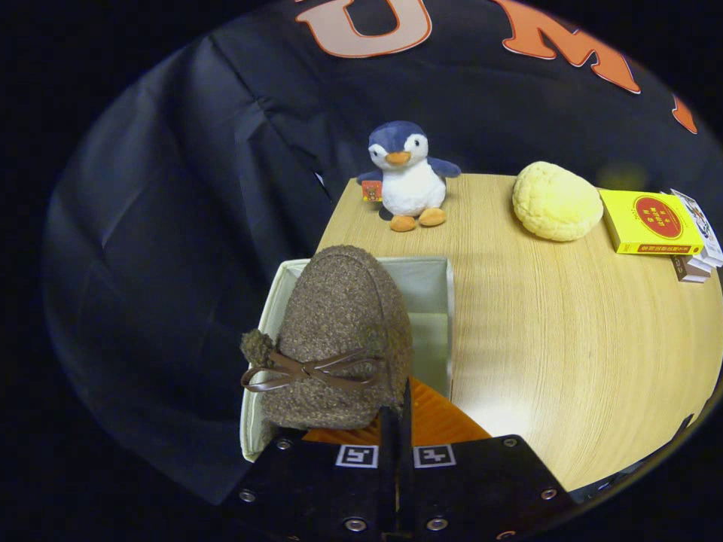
Do you see a wooden table anywhere?
yes
Locate a brown fuzzy shoe with one point.
column 343, row 339
If you measured straight from point column 251, row 443 to point column 210, row 369 with a ruler, what would you get?
0.524 meters
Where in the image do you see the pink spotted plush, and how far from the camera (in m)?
I don't see a pink spotted plush.
Straight-line distance, the yellow bun-shaped plush at column 556, row 202 to point column 453, row 196?
0.247 meters
Point column 562, row 132: less than 0.2 meters from camera?
no
